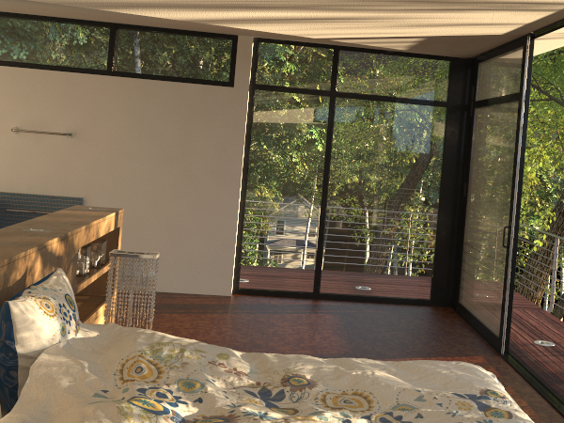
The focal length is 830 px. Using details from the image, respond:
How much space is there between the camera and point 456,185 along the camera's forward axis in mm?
8135

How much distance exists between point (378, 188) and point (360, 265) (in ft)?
2.55

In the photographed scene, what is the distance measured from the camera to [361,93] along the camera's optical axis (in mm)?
8061

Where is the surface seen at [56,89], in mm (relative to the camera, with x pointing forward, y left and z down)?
(7949, 2059, -1133)

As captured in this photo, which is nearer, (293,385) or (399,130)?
(293,385)

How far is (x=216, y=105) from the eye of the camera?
26.1 ft

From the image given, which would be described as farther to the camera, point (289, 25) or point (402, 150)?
point (402, 150)

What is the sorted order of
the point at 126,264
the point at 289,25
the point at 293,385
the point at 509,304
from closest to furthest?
the point at 293,385
the point at 126,264
the point at 289,25
the point at 509,304

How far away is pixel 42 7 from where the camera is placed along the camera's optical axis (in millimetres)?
4873

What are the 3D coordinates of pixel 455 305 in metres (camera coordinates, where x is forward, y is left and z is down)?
(8.18, -1.71, 0.94)

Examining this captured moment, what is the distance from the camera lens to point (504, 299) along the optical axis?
635 centimetres

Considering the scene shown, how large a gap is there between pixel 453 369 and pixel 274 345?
9.46 feet

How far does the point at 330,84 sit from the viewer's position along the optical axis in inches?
317

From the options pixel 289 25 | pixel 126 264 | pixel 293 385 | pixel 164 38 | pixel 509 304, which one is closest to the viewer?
pixel 293 385

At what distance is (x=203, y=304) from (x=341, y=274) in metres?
1.40

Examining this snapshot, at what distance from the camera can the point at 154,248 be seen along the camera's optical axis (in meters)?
8.08

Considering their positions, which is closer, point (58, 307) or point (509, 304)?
point (58, 307)

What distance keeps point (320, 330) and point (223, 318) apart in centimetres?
83

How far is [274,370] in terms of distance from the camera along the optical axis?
3355 mm

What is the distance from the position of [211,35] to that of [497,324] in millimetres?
3808

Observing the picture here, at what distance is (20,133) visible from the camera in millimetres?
7980

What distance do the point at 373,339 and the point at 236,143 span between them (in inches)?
95.7

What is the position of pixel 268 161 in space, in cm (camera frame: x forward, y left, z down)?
(812, 13, -49)
